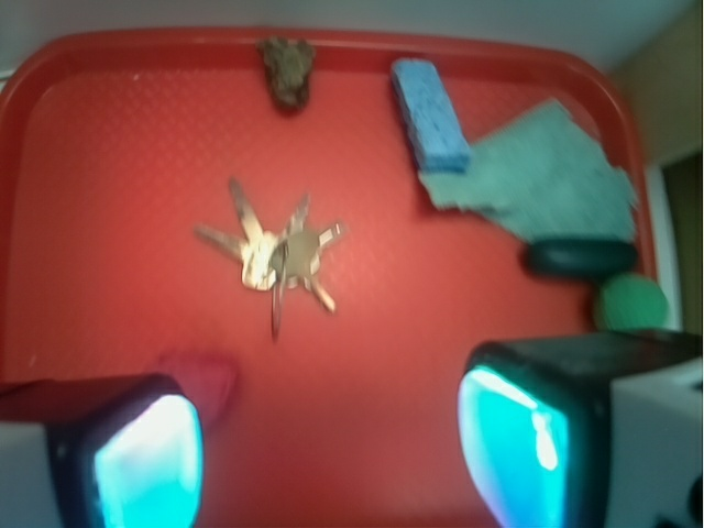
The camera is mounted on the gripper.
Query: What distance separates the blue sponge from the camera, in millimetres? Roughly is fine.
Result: 204
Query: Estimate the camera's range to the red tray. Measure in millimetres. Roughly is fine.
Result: 211
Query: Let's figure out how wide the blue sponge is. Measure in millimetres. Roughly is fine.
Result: 29
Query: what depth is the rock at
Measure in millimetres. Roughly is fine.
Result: 205
